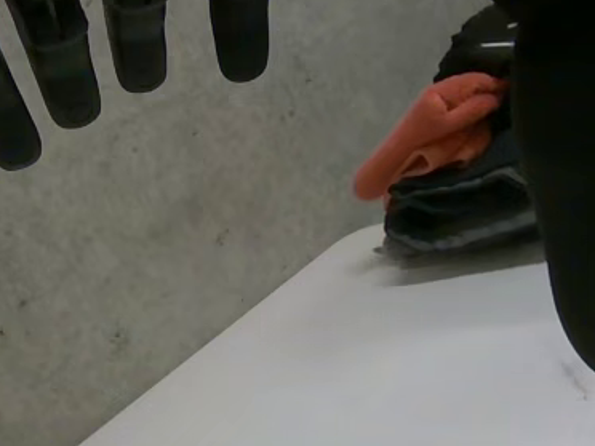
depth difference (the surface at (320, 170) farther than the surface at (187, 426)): 441 millimetres
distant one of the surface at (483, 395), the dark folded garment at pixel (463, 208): the dark folded garment at pixel (463, 208)
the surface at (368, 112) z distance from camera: 1130 millimetres
